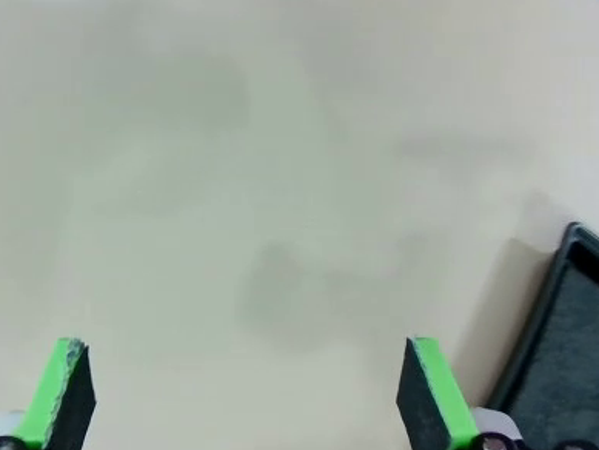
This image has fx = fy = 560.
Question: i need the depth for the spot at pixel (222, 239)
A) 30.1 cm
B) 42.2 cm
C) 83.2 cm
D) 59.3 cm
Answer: A) 30.1 cm

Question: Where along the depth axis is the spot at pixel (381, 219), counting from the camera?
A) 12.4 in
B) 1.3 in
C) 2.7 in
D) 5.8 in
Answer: A) 12.4 in

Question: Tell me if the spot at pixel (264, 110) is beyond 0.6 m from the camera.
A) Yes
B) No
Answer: B) No

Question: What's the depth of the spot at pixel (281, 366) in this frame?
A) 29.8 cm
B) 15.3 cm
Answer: A) 29.8 cm

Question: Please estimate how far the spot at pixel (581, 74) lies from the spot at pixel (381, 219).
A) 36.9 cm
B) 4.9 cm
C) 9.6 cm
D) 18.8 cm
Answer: D) 18.8 cm

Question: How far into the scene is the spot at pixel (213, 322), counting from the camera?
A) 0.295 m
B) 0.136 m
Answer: A) 0.295 m

